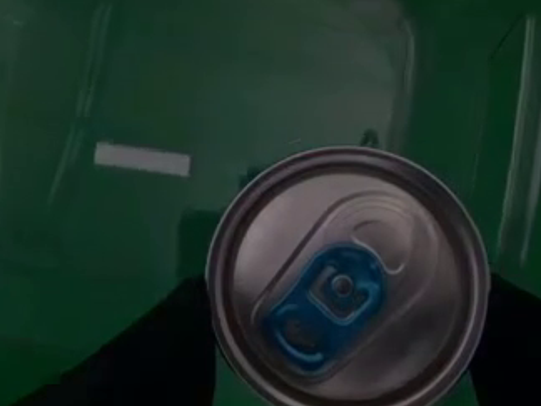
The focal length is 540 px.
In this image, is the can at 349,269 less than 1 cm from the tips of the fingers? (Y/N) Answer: N
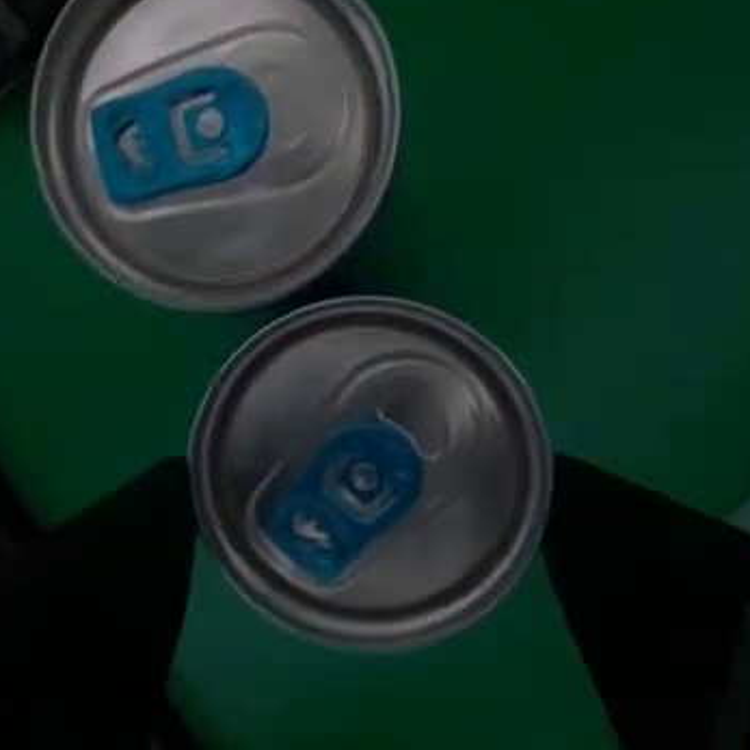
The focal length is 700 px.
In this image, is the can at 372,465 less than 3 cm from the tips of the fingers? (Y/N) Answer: Y
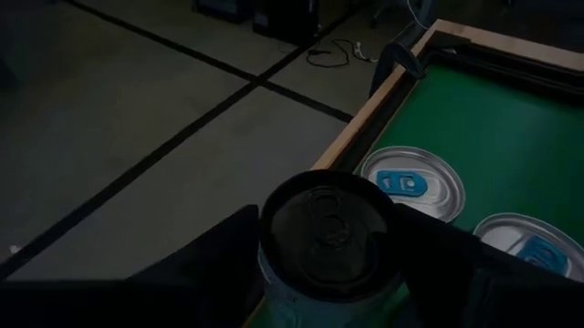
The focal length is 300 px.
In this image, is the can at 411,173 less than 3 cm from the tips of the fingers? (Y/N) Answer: N
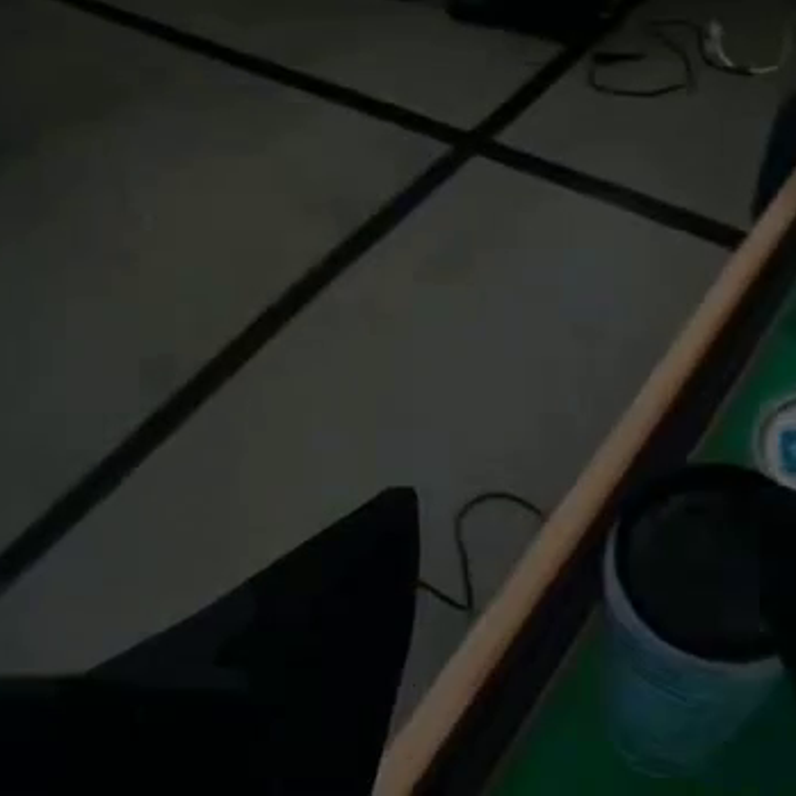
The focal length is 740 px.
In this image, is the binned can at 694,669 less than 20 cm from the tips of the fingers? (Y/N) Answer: Y
